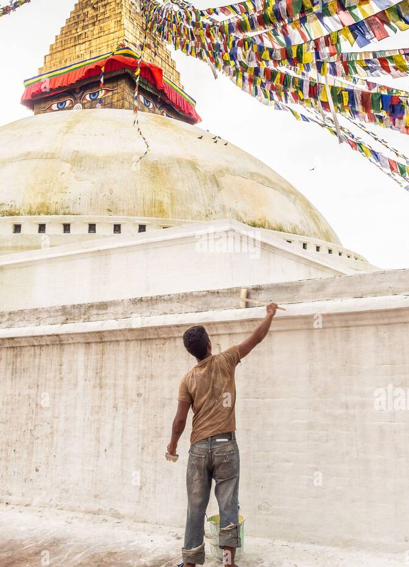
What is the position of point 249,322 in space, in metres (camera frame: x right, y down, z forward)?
(0.28, 0.25, 3.64)

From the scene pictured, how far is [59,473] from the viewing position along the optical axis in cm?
438

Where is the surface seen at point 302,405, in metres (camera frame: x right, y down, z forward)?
(0.58, 0.72, 3.42)

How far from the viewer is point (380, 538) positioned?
3053 millimetres

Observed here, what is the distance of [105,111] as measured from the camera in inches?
544

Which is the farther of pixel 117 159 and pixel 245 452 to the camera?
pixel 117 159

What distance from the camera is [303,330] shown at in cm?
348

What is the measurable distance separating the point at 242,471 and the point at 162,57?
57.8 feet

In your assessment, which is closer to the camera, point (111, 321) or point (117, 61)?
point (111, 321)

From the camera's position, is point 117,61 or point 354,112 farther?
point 117,61

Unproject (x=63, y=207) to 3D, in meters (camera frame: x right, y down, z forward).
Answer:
(-2.47, -1.34, 10.24)

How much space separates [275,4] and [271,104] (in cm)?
142

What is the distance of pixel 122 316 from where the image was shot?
4.36m

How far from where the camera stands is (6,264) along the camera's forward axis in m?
9.29

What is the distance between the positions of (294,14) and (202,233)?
402 centimetres

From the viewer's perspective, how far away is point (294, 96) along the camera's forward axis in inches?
189

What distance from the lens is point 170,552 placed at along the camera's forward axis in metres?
3.32

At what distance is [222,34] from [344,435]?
3.82m

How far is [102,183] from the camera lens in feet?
34.6

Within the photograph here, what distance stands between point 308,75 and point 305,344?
247cm

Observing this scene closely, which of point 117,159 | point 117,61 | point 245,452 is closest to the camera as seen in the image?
point 245,452

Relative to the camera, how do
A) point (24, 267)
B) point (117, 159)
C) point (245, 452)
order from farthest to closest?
1. point (117, 159)
2. point (24, 267)
3. point (245, 452)

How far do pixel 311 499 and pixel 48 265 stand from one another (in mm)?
6643
